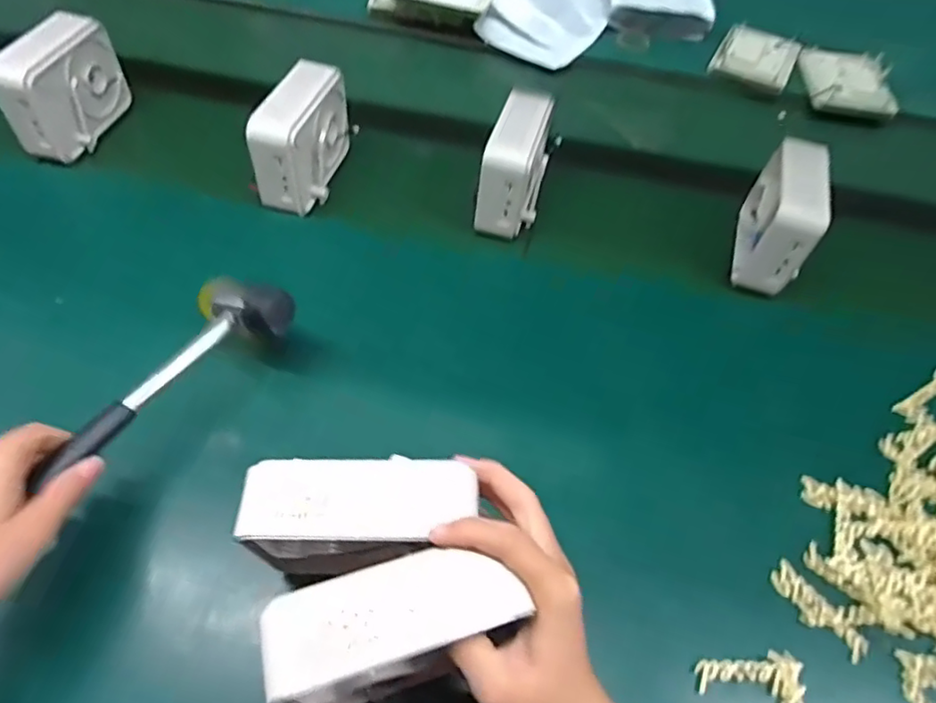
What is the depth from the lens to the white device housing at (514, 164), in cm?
57.5
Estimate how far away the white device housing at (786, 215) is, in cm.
55.2
